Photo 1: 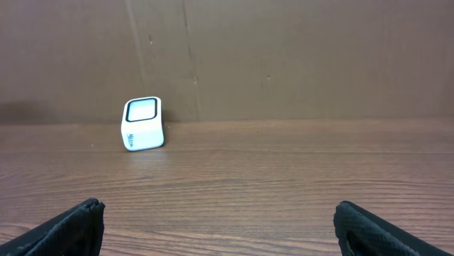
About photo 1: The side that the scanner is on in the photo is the left.
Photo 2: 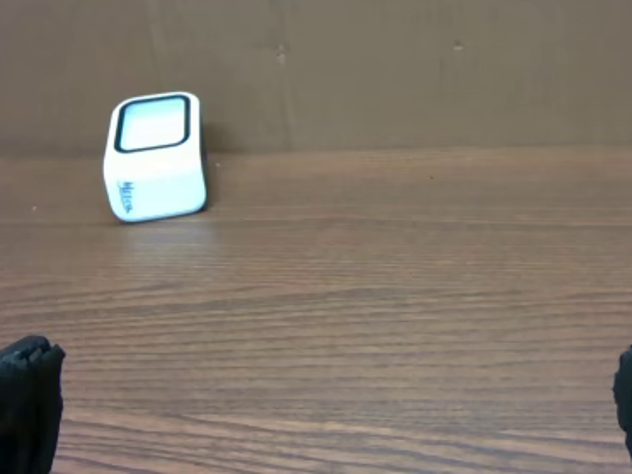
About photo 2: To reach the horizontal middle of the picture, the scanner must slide right.
